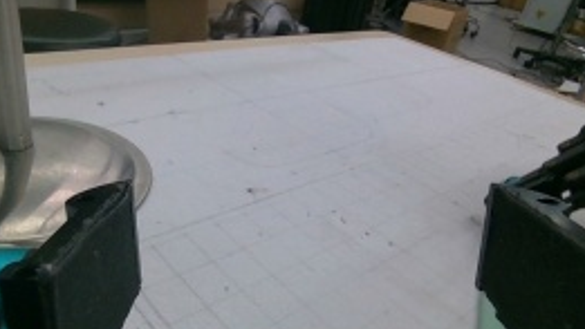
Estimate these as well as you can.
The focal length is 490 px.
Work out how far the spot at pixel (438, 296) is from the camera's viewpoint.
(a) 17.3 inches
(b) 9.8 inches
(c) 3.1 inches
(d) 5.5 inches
b

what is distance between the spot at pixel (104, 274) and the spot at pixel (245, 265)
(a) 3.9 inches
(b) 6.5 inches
b

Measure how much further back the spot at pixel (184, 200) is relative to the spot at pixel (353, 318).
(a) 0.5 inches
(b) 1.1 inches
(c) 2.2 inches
c

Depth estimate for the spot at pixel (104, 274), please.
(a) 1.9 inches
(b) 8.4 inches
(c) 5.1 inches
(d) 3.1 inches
d

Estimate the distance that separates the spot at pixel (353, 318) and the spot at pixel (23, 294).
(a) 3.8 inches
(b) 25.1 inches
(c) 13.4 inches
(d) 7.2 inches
d

